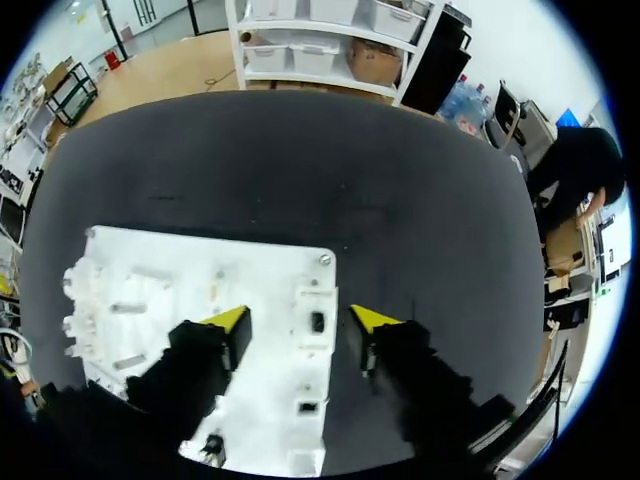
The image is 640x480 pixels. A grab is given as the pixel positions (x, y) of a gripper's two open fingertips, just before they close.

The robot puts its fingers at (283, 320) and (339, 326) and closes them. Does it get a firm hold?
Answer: Yes

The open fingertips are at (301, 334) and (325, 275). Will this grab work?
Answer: No

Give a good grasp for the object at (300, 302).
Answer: [[279, 318], [344, 320]]

